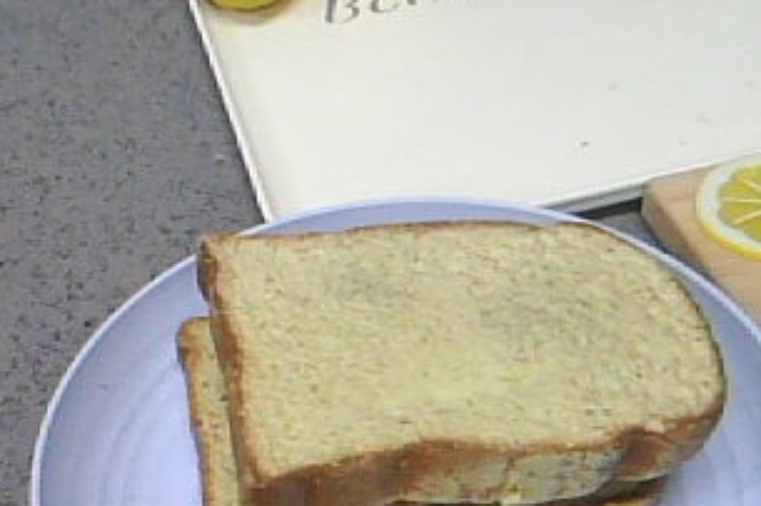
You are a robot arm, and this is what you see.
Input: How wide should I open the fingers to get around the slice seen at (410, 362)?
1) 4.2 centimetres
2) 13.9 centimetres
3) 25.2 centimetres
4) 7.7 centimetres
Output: 2)
